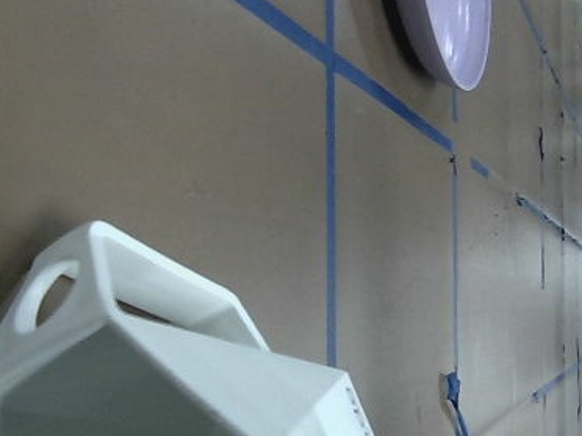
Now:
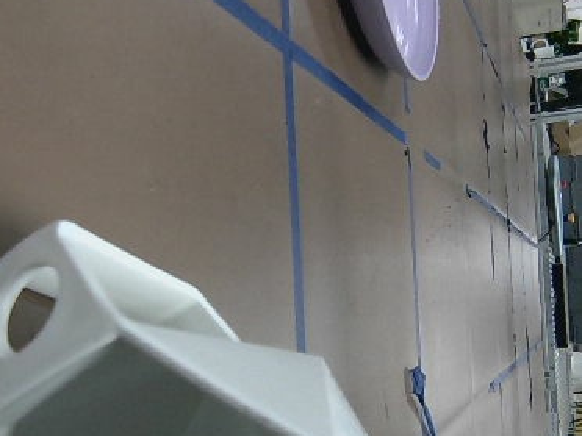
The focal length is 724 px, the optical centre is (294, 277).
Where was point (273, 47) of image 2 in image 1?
[315, 60]
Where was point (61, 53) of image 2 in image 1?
[110, 70]
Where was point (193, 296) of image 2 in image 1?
[223, 295]
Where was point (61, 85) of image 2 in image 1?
[109, 99]
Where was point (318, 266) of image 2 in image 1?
[352, 270]
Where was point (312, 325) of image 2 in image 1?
[343, 327]
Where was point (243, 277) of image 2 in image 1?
[275, 278]
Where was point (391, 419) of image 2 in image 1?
[423, 422]
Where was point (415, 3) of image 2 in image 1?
[467, 13]
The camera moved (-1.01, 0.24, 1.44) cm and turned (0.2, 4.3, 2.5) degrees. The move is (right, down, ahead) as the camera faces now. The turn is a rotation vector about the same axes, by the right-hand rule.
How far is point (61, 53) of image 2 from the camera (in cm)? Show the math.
Same point in image 1: (110, 70)
Lens distortion: small
Without the rotation = (110, 70) rotated by (-0.2, -4.3, -2.5) degrees = (42, 78)
Shift in y = 78 - 53 = 25 px
Pixels from centre = 78 - 277 = -199 px
Depth = (focal length · move down - pixels from centre · move ahead) / shift = (724 · 0.24 - (-199) · 1.44) / 25 = (173.76 - (-286.56)) / 25 = 460.32 / 25 = 18.4 cm
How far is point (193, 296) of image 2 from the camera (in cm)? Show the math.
Same point in image 1: (223, 295)
Lens distortion: small
Without the rotation = (223, 295) rotated by (-0.2, -4.3, -2.5) degrees = (169, 302)
Shift in x = 169 - 193 = -24 px
Pixels from centre = 169 - 294 = -125 px
Depth = (focal length · move right - pixels from centre · move ahead) / shift = (724 · (-1.01) - (-125) · 1.44) / (-24) = (-731.24 - (-180)) / (-24) = -551.24 / (-24) = 23.0 cm
